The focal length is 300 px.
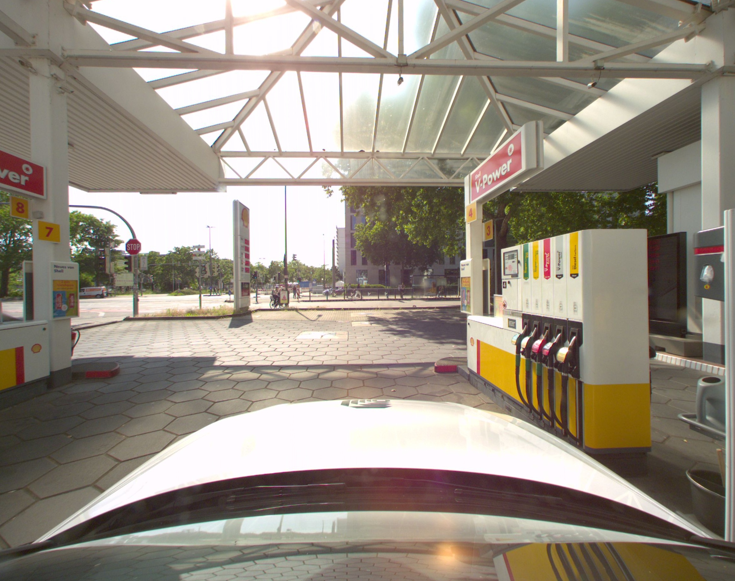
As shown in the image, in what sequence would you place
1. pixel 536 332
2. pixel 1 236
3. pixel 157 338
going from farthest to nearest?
pixel 1 236, pixel 157 338, pixel 536 332

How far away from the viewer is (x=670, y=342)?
5959 millimetres

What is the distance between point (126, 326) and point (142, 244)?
19.4ft

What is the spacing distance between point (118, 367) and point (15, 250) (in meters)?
62.5

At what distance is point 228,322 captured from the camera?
12.3 m

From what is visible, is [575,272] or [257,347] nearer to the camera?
[575,272]

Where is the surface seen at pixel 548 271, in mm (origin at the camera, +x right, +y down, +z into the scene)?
(1644, -175, 2780)

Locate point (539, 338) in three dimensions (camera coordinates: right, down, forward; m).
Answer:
(1.60, 0.43, 2.86)

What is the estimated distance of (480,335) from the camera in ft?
13.9

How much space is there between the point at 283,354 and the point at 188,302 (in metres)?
30.0

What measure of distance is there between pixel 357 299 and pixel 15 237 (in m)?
55.6

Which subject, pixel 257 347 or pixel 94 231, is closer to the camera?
pixel 257 347

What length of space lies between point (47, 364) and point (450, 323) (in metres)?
11.1

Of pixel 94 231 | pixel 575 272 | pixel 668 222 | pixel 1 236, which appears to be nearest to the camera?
pixel 575 272

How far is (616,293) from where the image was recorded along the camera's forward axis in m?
2.47

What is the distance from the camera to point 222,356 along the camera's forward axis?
6.34 meters

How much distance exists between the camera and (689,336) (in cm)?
622

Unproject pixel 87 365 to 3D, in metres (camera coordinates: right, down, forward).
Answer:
(-5.09, 1.33, 5.39)

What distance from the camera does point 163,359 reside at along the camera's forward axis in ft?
20.6

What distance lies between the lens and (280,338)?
884cm

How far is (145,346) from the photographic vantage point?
25.2ft

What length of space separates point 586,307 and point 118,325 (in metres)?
15.4

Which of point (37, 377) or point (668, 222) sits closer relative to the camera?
point (37, 377)
